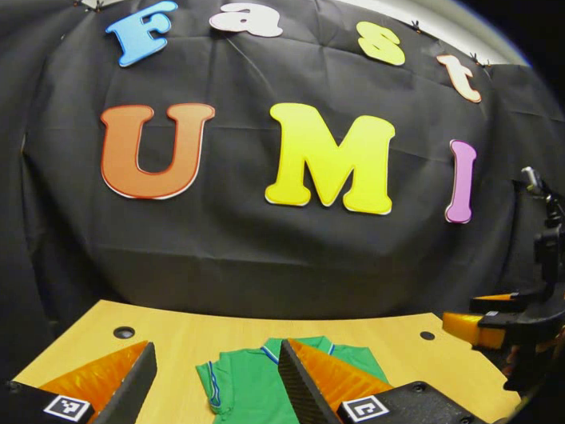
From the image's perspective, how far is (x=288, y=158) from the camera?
0.609 metres

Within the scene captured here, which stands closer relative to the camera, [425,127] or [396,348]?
[396,348]

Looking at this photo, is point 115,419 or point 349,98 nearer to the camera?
point 115,419

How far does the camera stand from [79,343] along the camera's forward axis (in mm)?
319

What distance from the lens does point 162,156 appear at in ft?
1.857

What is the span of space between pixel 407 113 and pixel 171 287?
34.60 inches

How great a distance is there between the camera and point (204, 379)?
0.334 meters

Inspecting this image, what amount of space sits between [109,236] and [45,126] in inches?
16.39

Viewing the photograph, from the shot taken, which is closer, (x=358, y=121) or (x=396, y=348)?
(x=396, y=348)

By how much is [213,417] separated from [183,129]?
2.242ft

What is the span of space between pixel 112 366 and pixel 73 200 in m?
0.615

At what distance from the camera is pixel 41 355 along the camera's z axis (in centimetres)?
22.9

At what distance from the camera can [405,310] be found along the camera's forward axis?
0.714 meters

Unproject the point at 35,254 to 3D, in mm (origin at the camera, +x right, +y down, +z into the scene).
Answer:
(-653, 109, 437)

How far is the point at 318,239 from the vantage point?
0.621 m

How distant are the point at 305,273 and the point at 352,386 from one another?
1.804 ft

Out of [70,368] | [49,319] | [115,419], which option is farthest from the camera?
[49,319]

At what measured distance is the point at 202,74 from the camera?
1.921 ft

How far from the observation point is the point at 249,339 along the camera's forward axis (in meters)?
0.499

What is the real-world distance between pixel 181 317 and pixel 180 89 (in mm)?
680

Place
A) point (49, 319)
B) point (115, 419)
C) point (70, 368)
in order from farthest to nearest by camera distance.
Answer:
point (49, 319) > point (70, 368) > point (115, 419)

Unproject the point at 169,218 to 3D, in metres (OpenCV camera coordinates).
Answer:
(-0.266, 0.014, 0.561)

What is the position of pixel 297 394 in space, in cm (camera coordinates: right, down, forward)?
(1.4, 9.9, 9.6)
